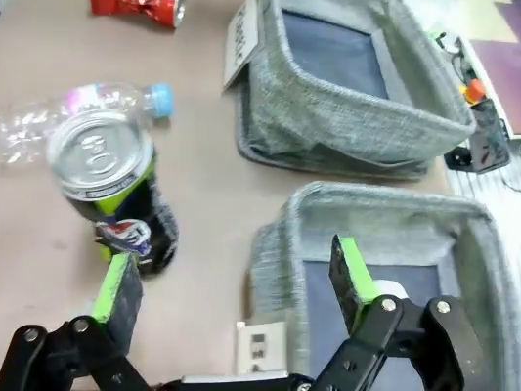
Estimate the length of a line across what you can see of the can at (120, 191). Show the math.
Actual size ≈ 4.6 cm
Opposite edges: (78, 212), (154, 176)
Size in pixels = √((154 − 78)² + (212 − 176)²) = 84 px
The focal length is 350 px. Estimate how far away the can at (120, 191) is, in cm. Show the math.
Depth = focal length × actual size ÷ size in pixels = 350 × 4.6 ÷ 84 = 19.2 cm
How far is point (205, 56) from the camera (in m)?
0.407
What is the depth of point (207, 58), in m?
0.405
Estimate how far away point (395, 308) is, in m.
0.088
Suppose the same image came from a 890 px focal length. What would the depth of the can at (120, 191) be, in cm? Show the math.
Depth = focal length × actual size ÷ size in pixels = 890 × 4.6 ÷ 84 = 48.7 cm
